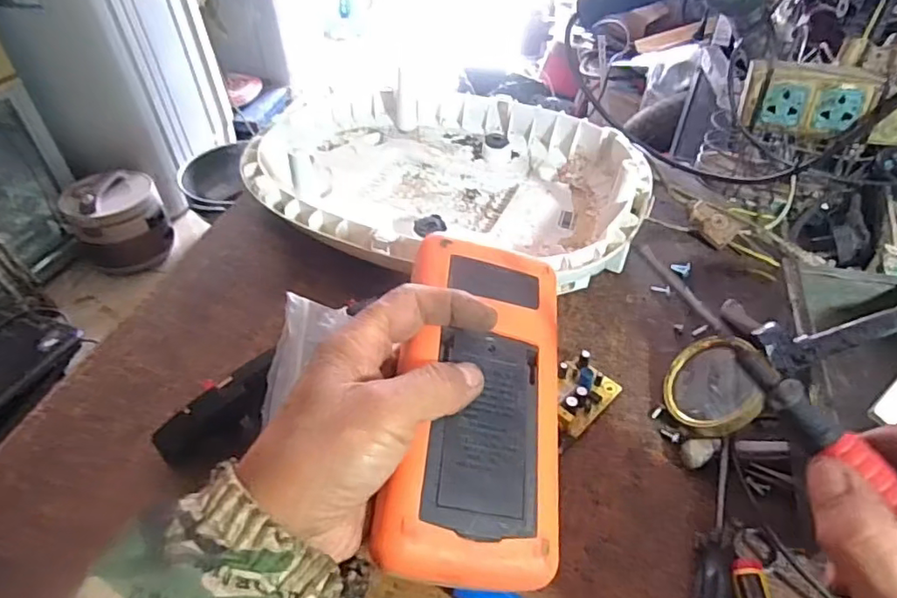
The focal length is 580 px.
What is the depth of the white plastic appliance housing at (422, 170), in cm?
52.4
